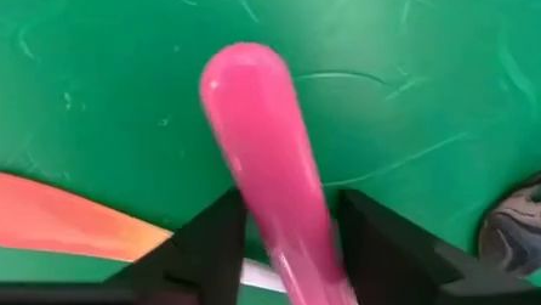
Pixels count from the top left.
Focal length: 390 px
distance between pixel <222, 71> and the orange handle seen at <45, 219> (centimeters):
5.7
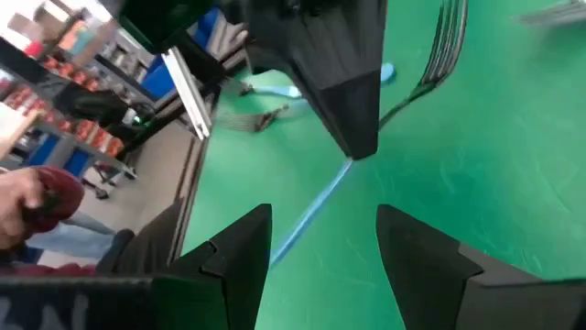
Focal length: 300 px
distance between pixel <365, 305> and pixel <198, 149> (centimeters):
31.9
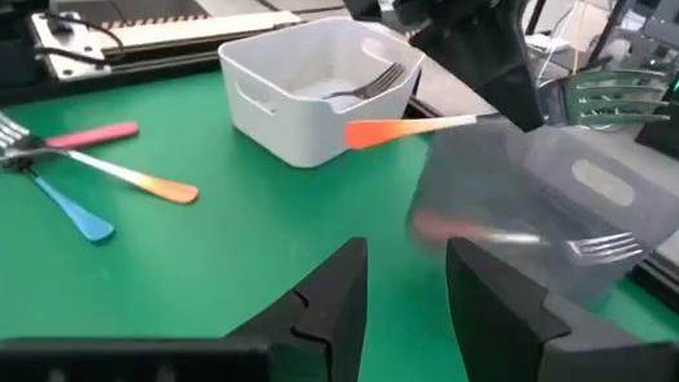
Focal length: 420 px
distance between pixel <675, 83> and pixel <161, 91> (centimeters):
255.2
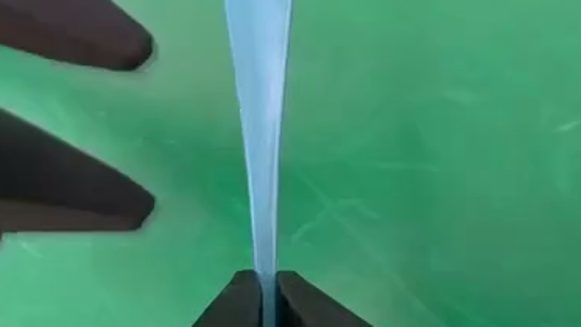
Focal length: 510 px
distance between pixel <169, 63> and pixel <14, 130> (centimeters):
9.6
